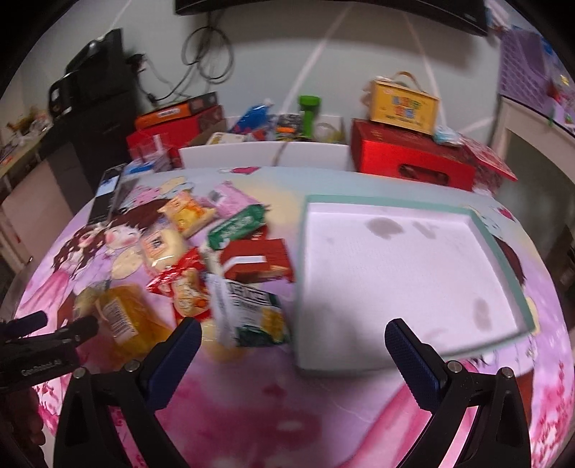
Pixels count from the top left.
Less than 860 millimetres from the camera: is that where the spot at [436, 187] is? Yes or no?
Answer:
yes
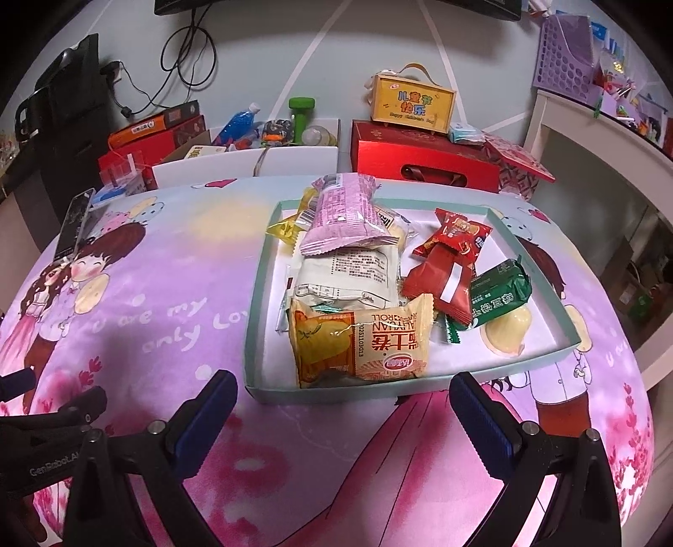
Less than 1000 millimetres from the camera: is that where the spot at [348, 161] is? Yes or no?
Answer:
yes
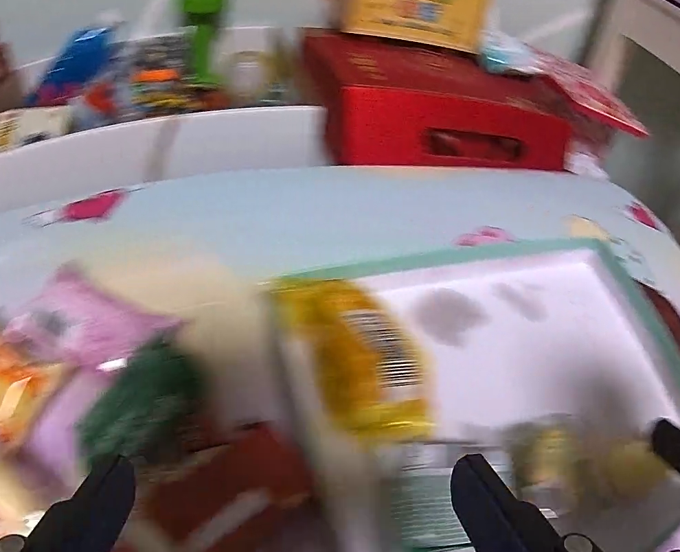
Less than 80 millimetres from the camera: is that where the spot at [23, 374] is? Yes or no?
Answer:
no
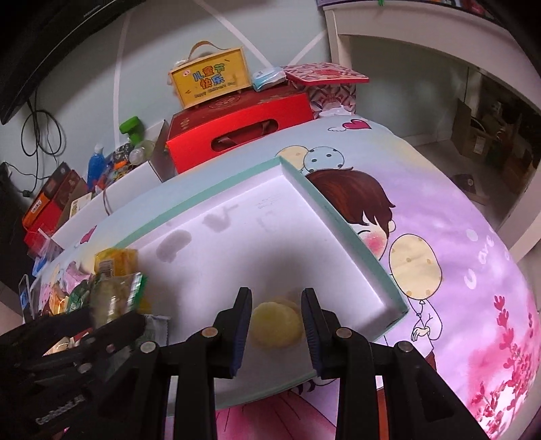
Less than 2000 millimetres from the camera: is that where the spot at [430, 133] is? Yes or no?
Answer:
yes
